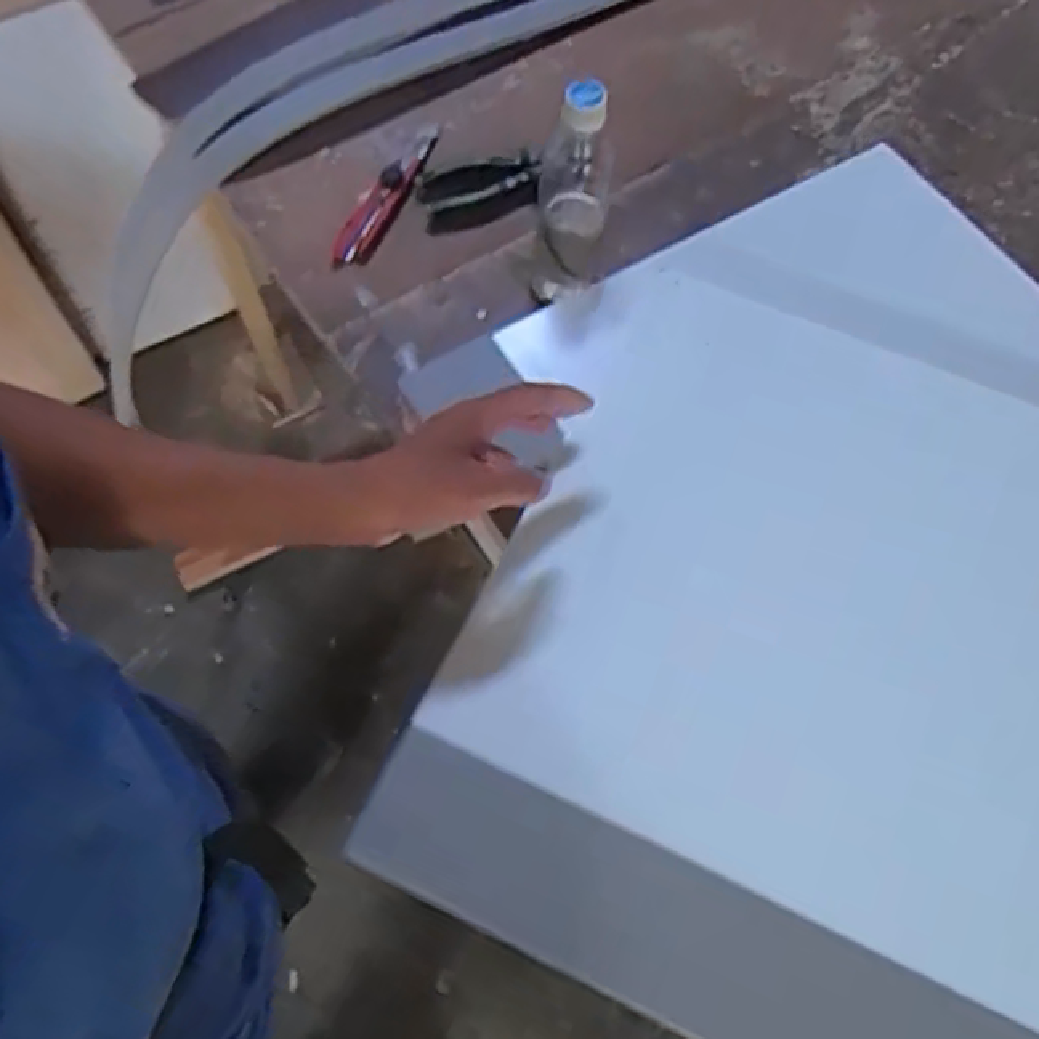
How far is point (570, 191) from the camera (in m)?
0.698
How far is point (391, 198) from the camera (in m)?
0.852
